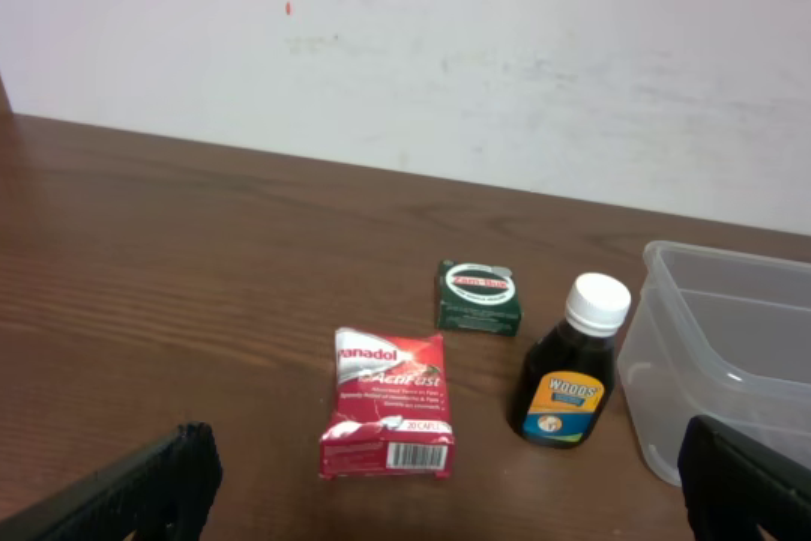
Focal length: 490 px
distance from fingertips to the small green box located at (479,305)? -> 0.275 m
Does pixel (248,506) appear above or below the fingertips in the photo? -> below
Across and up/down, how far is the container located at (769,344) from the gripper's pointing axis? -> right: 0.249 m, then down: 0.137 m
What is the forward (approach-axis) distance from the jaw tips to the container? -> 0.231 m
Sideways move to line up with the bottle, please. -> right: 0.070 m
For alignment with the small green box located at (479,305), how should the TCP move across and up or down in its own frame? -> right: 0.031 m, then down: 0.113 m
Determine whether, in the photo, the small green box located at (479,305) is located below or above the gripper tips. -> above
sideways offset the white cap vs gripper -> right: 0.080 m
